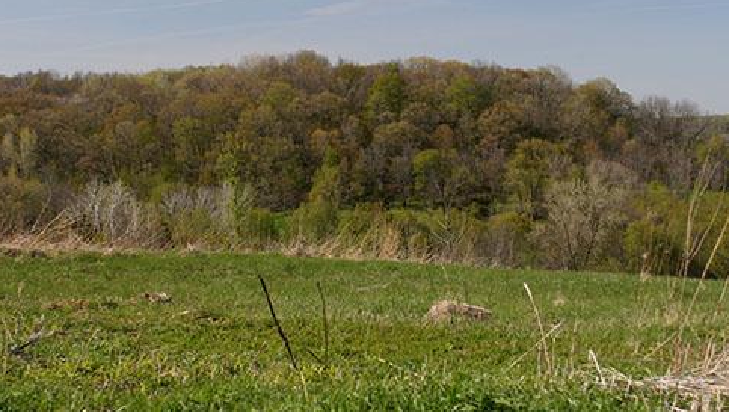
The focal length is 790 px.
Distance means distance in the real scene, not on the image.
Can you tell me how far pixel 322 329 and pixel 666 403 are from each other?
4.04m

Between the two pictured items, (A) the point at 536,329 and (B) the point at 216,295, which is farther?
(B) the point at 216,295

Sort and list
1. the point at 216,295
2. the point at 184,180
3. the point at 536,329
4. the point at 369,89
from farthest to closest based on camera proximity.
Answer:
the point at 369,89 → the point at 184,180 → the point at 216,295 → the point at 536,329

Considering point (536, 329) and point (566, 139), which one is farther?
point (566, 139)

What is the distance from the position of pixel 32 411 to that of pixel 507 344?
14.0 ft

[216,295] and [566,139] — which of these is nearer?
[216,295]

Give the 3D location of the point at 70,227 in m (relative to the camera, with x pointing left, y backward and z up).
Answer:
(6.93, -18.34, -0.50)

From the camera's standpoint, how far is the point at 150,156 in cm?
6157

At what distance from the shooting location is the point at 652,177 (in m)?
55.7

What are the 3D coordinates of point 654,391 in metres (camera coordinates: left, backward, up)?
(-1.33, -3.65, -0.85)

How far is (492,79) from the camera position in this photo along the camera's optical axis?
239 ft

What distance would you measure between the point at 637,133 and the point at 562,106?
22.5 feet

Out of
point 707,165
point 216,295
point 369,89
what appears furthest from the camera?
point 369,89

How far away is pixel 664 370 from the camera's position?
205 inches

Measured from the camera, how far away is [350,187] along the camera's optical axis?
63.5 metres

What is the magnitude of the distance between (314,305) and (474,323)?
247 cm

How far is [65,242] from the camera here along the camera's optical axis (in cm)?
1688

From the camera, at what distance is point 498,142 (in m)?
65.1

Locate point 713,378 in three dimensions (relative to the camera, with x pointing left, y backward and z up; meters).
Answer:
(-1.77, -4.05, -0.87)

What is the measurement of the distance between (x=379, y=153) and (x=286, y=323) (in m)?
57.6

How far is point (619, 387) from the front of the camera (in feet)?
12.6

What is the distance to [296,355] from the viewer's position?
19.3 ft

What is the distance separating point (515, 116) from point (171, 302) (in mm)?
60277
